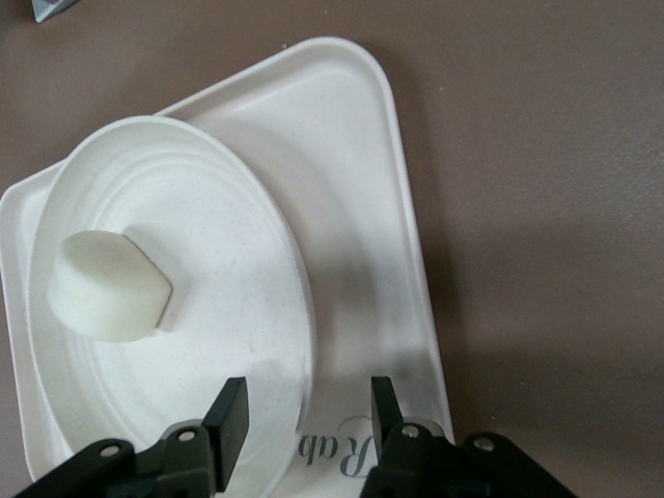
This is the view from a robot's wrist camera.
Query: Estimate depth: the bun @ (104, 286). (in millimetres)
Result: roughly 191 millimetres
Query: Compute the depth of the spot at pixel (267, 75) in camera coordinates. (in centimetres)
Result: roughly 17.5 centimetres
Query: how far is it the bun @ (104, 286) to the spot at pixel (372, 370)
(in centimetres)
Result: roughly 13.3 centimetres
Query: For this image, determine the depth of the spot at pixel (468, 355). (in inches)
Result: roughly 6.0 inches
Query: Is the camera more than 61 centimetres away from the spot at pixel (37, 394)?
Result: no
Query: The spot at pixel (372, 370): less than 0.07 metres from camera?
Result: no
